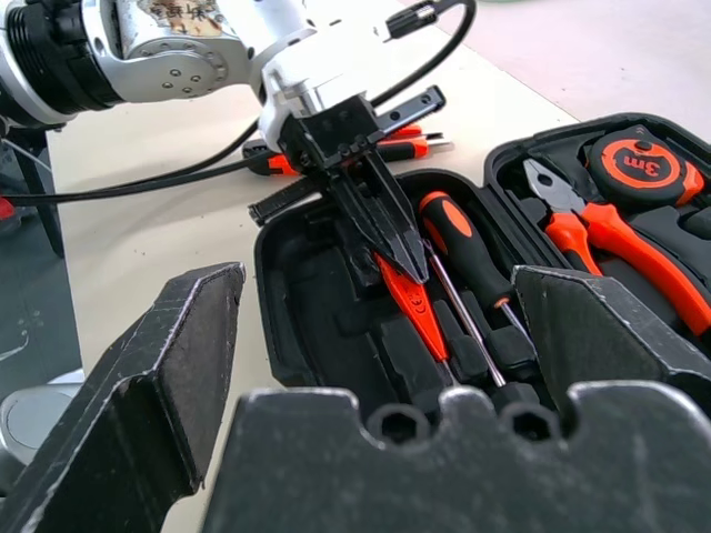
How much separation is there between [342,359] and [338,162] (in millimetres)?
101

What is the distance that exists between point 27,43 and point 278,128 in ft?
0.455

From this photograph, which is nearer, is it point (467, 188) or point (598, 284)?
point (598, 284)

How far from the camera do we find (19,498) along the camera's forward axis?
5.1 cm

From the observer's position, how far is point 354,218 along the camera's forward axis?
0.234m

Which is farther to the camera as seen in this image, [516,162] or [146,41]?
[516,162]

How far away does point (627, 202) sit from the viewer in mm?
261

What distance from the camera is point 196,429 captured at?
6.9 centimetres

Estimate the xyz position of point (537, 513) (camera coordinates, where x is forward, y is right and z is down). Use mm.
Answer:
(41, 17, 24)

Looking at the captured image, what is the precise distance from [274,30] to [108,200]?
0.195 metres

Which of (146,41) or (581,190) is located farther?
(581,190)

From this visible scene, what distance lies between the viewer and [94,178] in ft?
1.137

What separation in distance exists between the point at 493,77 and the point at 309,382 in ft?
1.079

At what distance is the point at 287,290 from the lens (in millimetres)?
244

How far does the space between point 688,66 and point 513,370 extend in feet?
1.178

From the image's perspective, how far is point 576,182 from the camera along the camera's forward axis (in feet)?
0.898

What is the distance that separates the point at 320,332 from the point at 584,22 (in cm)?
43.2

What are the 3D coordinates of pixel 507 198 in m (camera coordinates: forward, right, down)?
(0.262, 0.092, -0.038)

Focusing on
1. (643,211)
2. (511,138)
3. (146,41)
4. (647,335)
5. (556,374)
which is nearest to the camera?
(647,335)

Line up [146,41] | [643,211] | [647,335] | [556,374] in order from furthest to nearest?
[643,211] > [146,41] > [556,374] > [647,335]

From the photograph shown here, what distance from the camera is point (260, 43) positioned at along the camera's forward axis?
8.83 inches

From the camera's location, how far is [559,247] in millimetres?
245

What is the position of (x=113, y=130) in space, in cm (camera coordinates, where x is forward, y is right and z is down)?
(38.4, -21.0, -11.5)
